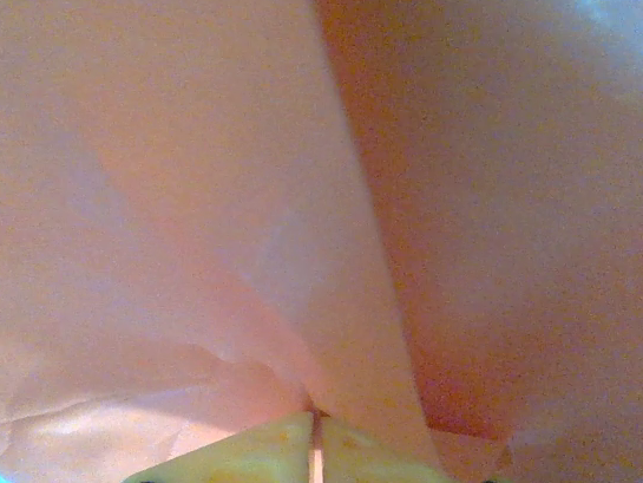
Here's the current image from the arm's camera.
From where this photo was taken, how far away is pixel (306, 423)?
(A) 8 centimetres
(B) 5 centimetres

(A)

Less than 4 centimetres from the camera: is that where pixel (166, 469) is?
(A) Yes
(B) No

(B)

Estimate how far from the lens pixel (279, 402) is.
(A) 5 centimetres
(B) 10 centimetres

(B)

